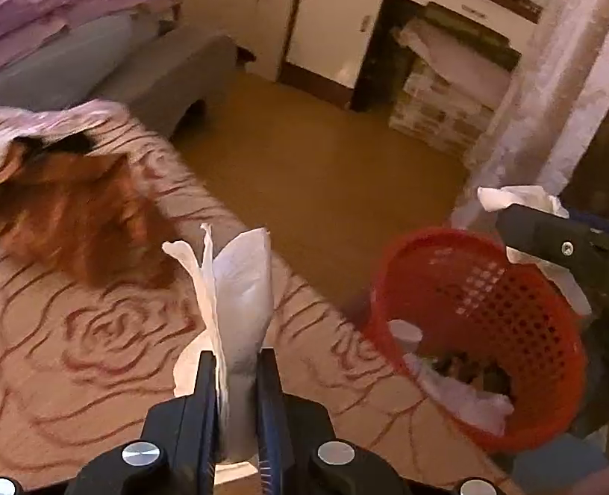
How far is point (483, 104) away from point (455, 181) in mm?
293

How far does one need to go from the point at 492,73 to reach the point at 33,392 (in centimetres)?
165.3

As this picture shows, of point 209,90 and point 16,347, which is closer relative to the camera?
point 16,347

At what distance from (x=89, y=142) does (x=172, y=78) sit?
0.95 metres

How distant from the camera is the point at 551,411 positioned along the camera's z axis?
327mm

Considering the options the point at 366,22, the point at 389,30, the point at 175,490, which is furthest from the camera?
the point at 389,30

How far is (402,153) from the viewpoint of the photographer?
5.125 ft

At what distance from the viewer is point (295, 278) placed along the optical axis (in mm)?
257

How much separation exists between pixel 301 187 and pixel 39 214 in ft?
3.64

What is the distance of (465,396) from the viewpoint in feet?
1.17

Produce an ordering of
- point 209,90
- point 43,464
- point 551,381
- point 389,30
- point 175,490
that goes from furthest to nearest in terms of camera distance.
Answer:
1. point 389,30
2. point 209,90
3. point 551,381
4. point 43,464
5. point 175,490

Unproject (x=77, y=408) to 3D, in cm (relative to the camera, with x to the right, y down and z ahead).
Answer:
(-9.5, 7.0, 17.1)

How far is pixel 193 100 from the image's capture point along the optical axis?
3.957 feet

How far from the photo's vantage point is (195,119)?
1314mm

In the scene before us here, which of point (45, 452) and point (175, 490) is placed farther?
point (45, 452)

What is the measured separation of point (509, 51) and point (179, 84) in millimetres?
1177

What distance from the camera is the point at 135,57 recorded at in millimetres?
1018

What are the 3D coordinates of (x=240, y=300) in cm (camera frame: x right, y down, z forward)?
(-1.6, 1.3, 11.2)

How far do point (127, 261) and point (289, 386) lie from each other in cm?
10.1

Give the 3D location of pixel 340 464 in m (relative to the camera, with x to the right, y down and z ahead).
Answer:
(0.007, 0.037, 0.074)

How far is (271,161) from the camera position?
1.33 meters

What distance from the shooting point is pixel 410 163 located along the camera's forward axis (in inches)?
60.39

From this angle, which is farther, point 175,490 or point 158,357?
point 158,357
